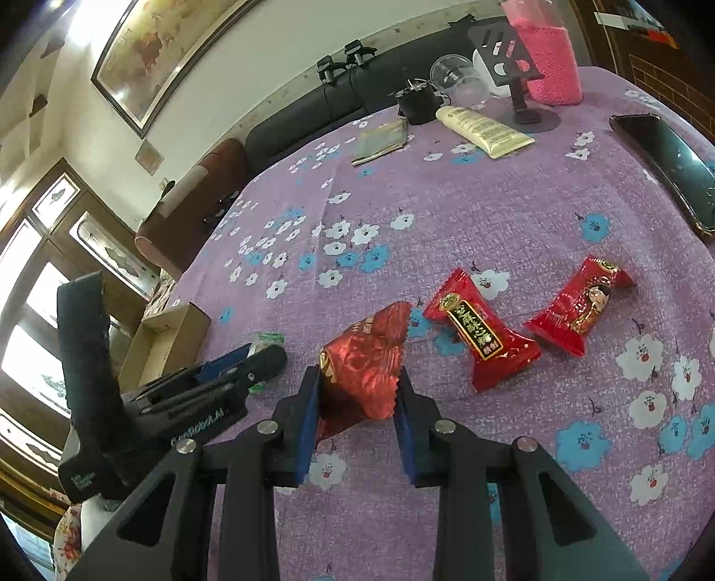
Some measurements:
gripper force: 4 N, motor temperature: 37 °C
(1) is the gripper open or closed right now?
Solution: it's partly open, with its fingers around a red wrapped item.
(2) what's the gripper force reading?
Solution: the gripper force is 4 N.
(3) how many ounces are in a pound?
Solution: 16 ounces
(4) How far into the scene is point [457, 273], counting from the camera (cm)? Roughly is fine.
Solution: 15 centimetres
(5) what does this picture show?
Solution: a robot gripper with a red foil-wrapped item between its fingers above a flowery purple tablecloth in what looks like a living room.
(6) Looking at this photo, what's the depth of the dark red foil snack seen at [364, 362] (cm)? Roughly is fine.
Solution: 10 centimetres
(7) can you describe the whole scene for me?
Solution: a black gripper is reaching over a table with a purple floral cloth, with shiny red wrapped snacks in and near its fingers. further back there's a phone, a cream-coloured tube, a glass and a pink container. behind the table you can see a dark sofa, a framed picture on the wall and some bright glass doors or windows.
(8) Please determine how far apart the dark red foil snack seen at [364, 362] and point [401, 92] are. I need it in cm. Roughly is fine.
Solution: 40 centimetres
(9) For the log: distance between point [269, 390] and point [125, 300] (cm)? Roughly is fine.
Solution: 324 centimetres
